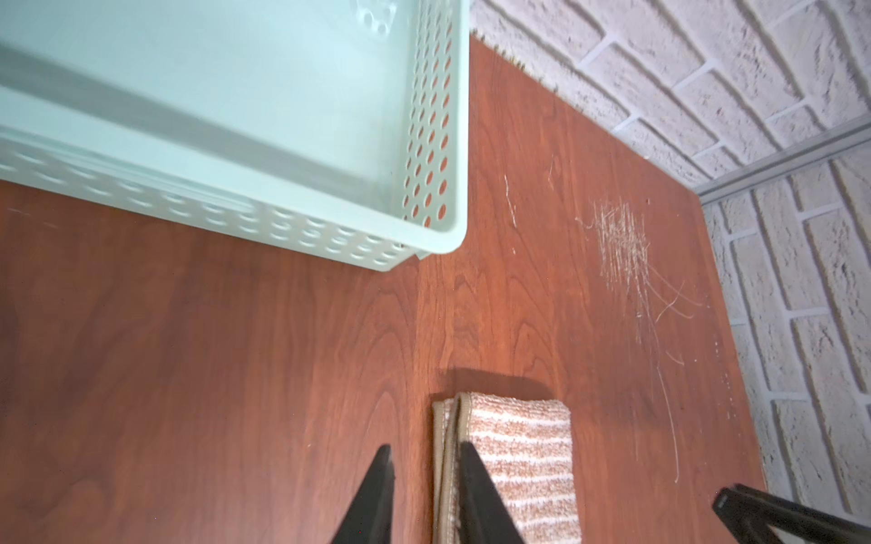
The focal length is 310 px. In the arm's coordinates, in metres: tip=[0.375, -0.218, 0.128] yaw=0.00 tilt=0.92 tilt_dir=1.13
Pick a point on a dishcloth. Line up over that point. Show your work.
Dishcloth: at (518, 433)
Going straight down, the gripper lands at: (343, 421)
Error right in the image ≈ 0.121 m
Error up in the image ≈ -0.012 m
Image right, in the arm's axes = (cos(yaw), sin(yaw)) = (cos(0.00), sin(0.00)) = (1.000, 0.000)
Image up, in the arm's axes = (-sin(yaw), cos(yaw)) = (0.000, 1.000)
Move = error right × image right + error up × image up = 0.121 × (1.000, 0.000) + (-0.012) × (0.000, 1.000) = (0.121, -0.012) m
Goal = tip + move = (0.375, -0.218) + (0.121, -0.012) = (0.496, -0.230) m
Distance to move = √(0.121² + (-0.012)²) = 0.122 m
Lined up already (within 0.02 m)? 0.122 ≥ 0.02, so no
